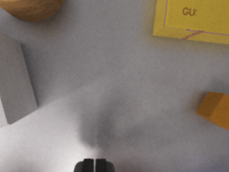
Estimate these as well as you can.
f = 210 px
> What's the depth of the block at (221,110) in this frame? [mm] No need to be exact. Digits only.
161
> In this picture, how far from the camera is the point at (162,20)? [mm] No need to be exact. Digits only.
153
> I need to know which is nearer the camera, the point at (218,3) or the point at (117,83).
point at (218,3)
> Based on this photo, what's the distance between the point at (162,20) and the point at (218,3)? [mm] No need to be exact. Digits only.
38
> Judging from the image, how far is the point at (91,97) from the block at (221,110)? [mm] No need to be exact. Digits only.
101
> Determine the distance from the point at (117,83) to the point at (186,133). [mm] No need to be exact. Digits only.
74
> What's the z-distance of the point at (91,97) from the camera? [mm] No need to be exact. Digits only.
173
